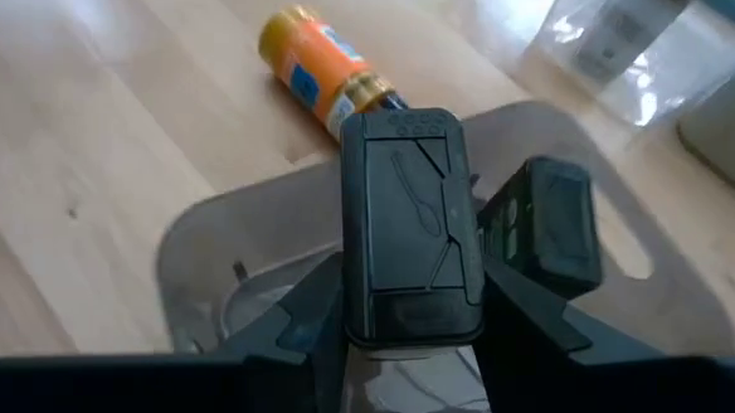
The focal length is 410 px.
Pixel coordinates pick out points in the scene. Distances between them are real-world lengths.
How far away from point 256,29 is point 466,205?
0.899 ft

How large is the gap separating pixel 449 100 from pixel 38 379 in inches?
11.87

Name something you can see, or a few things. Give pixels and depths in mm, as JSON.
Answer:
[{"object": "small dark grey block", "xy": [410, 212], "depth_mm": 90}]

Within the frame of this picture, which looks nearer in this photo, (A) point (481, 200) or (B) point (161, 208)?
(B) point (161, 208)

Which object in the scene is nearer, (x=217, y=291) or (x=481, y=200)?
(x=217, y=291)

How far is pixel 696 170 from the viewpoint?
0.318 meters

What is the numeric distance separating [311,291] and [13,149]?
0.257 metres

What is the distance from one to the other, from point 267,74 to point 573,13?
24.5 cm

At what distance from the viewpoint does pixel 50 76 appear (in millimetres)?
261

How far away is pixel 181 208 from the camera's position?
23.8 cm

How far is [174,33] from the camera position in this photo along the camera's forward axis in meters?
0.291

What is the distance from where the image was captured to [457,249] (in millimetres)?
87

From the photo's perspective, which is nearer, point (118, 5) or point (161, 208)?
point (161, 208)

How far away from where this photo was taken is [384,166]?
0.095 m

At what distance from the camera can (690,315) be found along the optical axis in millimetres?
262

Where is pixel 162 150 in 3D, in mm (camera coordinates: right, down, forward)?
(-126, -35, 252)

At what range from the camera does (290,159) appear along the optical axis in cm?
26.3

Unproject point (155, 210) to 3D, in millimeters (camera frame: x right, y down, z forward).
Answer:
(-122, 2, 235)
